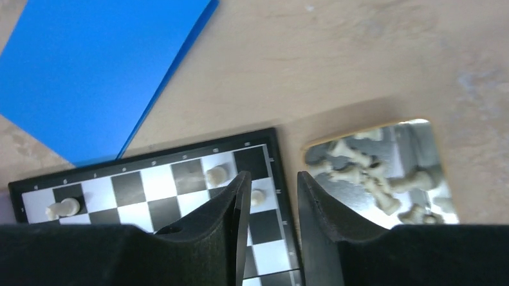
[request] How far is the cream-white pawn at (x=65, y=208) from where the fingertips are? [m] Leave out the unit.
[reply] 0.238
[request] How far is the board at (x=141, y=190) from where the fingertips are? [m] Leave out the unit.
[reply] 0.186
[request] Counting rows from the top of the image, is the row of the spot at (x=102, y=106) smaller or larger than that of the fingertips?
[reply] smaller
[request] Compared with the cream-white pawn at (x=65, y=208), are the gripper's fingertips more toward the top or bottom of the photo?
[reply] top
